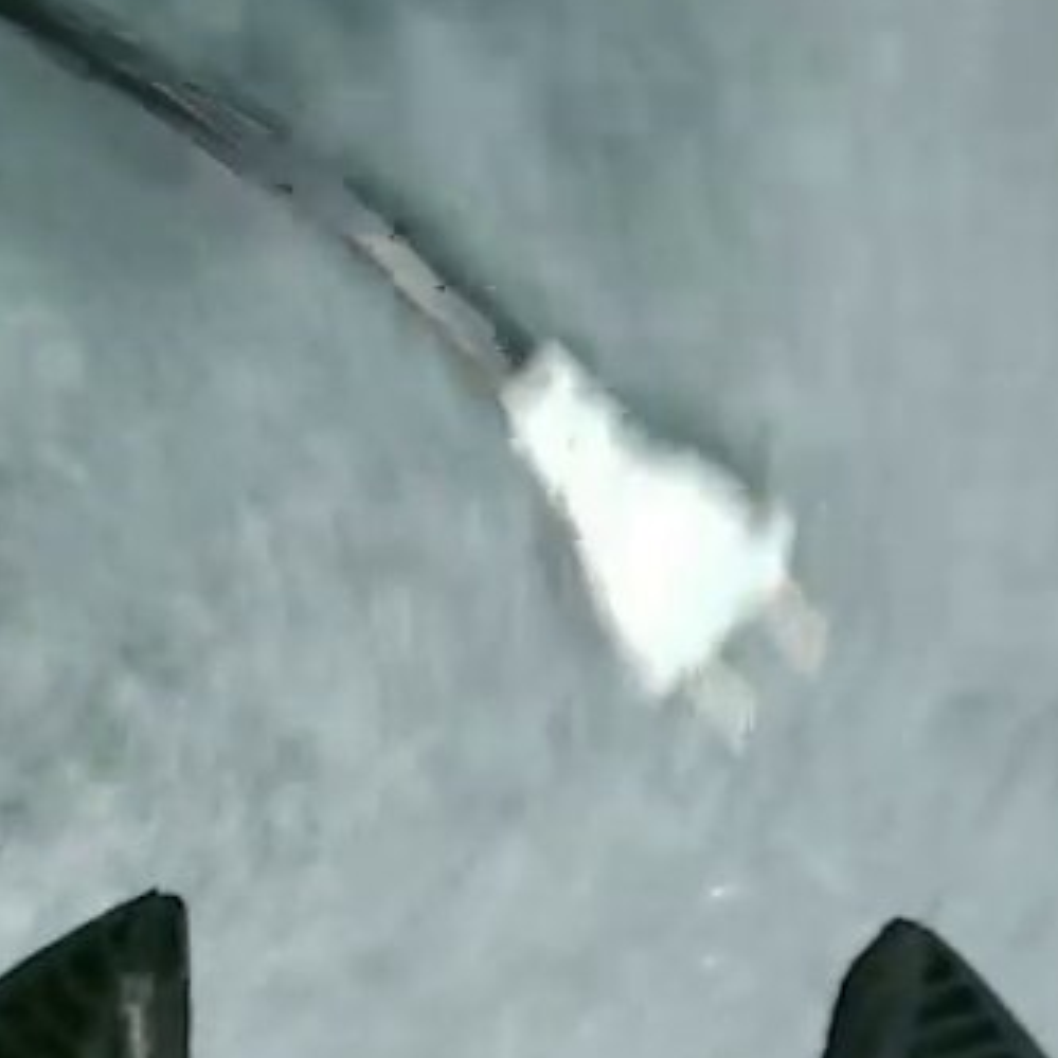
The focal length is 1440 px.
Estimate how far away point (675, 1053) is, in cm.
22.4
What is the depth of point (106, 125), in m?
0.167
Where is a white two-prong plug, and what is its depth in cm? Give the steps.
Pixel: (678, 548)
Edges: (585, 576), (744, 490)
Apparent span = sqrt((744 - 585)**2 + (576 - 490)**2) = 181 px
Actual span ~ 2.4 cm
Depth = focal length * actual span / apparent span = 1440 * 2.4 / 181 = 19.1 cm
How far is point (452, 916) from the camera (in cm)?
20.9
